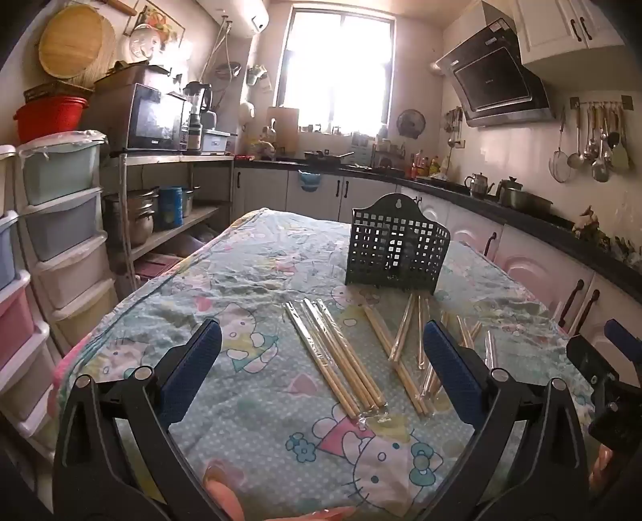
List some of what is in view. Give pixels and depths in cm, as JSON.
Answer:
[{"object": "neater group", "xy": [337, 357], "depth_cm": 26.0}, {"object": "cartoon-print cloth-covered table", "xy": [169, 289], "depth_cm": 33.6}]

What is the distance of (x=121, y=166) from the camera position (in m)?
0.59

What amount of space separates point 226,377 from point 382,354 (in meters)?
0.18

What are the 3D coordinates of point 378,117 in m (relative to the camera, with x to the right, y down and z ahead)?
(0.588, -1.404, 2.185)

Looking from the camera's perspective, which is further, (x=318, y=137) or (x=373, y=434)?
(x=318, y=137)

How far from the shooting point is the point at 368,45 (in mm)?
1898

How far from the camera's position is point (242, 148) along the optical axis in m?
2.07

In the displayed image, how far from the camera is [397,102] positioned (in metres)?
2.03

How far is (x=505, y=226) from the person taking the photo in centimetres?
64.1

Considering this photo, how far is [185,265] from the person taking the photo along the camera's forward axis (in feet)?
1.37

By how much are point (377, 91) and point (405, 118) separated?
415 mm

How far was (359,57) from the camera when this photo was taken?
6.403 ft

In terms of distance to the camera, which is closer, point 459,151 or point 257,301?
point 257,301

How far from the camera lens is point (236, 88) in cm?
170.8

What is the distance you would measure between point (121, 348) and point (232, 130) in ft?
6.91

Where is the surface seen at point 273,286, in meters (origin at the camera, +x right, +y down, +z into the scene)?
(-0.076, 0.050, 0.391)

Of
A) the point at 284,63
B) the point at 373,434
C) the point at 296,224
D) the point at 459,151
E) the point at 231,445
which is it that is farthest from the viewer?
the point at 284,63

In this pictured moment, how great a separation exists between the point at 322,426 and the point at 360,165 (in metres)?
2.33
